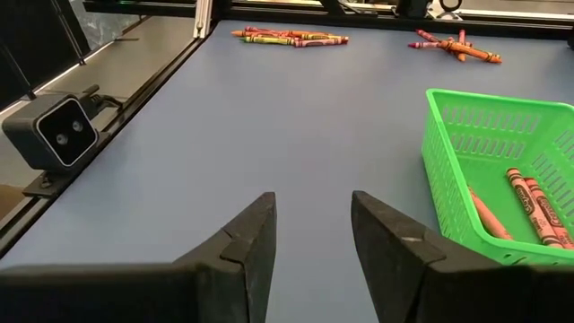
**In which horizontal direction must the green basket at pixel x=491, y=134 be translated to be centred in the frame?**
left

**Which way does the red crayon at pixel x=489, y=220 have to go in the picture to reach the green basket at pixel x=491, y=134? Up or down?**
up

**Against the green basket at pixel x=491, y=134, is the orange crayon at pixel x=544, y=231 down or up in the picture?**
down

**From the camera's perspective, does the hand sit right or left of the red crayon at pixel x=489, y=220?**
left

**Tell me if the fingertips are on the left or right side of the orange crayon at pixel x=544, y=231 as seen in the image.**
left

